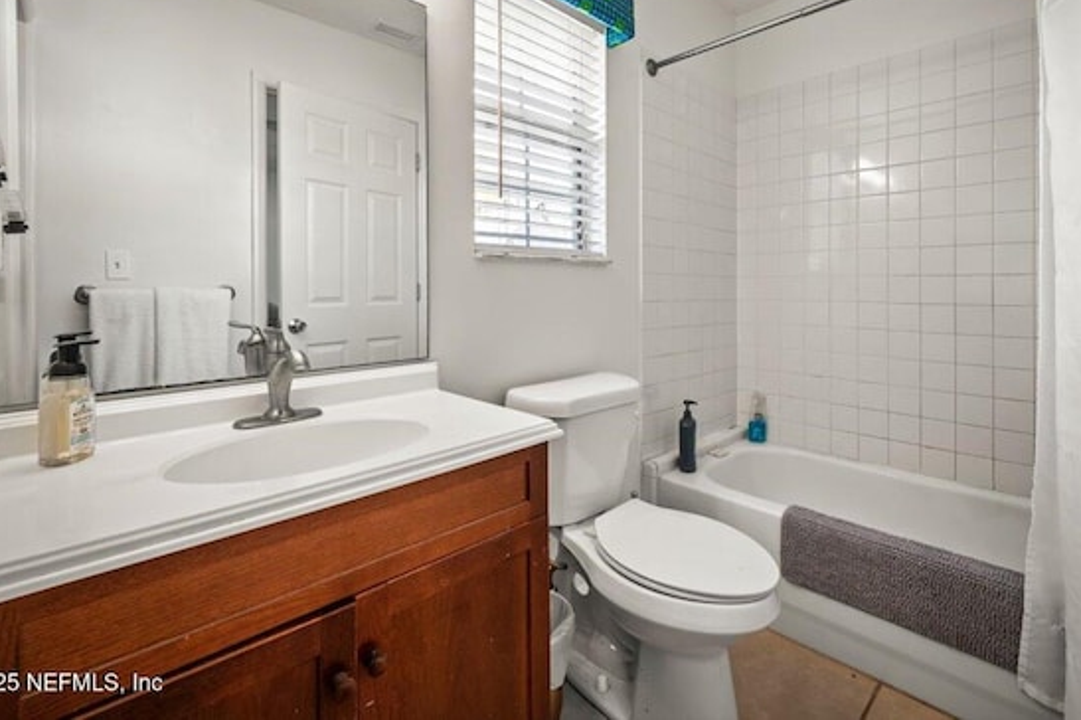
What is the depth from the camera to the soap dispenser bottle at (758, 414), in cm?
242.5
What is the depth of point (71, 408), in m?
0.794
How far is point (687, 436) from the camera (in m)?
2.008
